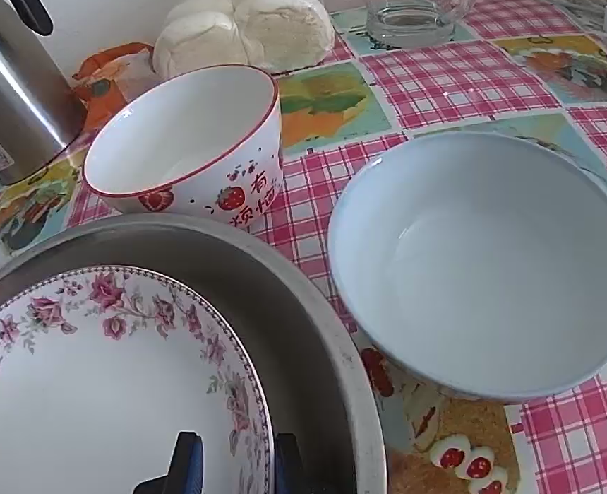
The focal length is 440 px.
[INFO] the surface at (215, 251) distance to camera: 0.160 m
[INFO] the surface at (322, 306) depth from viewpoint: 0.131 m
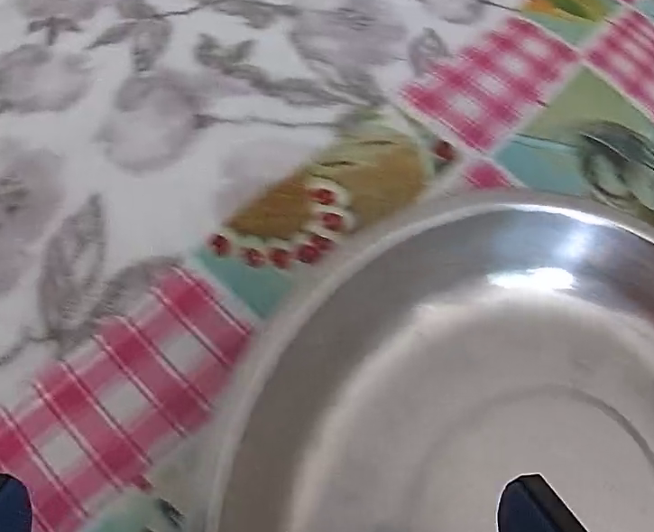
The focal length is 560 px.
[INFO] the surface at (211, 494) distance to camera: 0.126 m
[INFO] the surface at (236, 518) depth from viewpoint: 0.134 m
